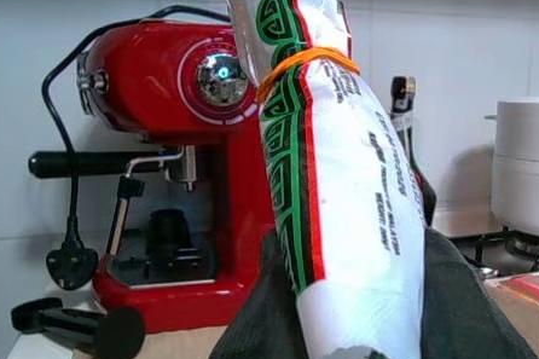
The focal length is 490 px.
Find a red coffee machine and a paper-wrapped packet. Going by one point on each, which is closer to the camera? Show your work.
Red coffee machine: at (166, 81), depth ~ 39.9 cm
Paper-wrapped packet: at (343, 189), depth ~ 6.4 cm
Comparison: 6.4 < 39.9
Closer to the camera: paper-wrapped packet
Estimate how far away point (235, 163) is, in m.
0.444
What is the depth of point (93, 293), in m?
0.461
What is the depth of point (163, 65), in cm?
39.7
